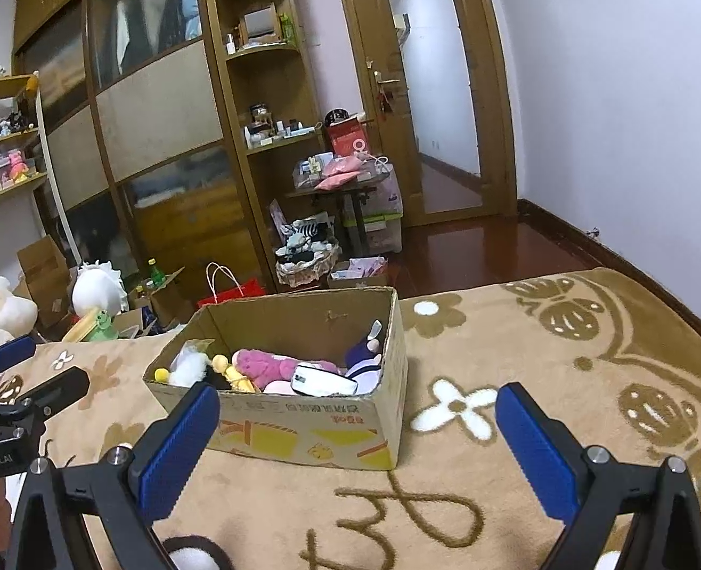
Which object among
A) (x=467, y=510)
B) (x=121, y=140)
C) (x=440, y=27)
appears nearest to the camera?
(x=467, y=510)

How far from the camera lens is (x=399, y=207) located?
1581 millimetres

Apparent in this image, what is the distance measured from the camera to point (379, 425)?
22.6 centimetres

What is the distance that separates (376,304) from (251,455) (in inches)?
8.10

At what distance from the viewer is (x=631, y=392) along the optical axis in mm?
233

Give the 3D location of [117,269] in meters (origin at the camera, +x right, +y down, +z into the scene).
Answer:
(-1.346, -0.097, 1.555)

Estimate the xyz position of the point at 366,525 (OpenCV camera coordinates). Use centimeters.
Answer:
(1.2, 19.4, 21.4)

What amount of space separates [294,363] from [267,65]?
148.6cm

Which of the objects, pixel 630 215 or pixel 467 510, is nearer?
pixel 467 510

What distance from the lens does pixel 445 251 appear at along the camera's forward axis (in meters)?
1.664

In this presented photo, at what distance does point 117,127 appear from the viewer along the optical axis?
111.1 cm

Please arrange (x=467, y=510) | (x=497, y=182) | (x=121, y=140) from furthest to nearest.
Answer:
(x=497, y=182)
(x=121, y=140)
(x=467, y=510)

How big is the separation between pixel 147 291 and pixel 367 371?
129.3 cm

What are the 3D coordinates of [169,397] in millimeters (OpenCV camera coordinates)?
(-175, 107, 270)

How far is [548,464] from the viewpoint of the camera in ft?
0.208

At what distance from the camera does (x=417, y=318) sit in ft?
1.468

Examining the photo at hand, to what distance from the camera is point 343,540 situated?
0.206 metres

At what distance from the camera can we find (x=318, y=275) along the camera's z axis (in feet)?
4.434

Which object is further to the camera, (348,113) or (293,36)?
(348,113)

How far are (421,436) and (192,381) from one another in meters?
0.218

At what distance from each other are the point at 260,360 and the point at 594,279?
51.6cm

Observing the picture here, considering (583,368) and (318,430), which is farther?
(583,368)

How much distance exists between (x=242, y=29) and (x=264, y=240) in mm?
1033
